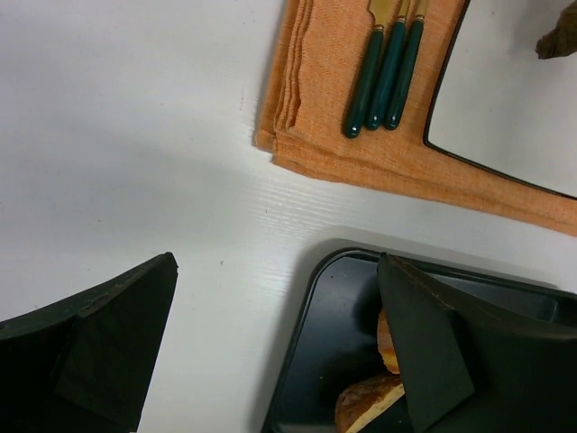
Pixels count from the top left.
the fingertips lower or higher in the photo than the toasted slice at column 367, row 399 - higher
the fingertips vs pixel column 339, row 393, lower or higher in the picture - higher
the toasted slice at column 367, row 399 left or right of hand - right
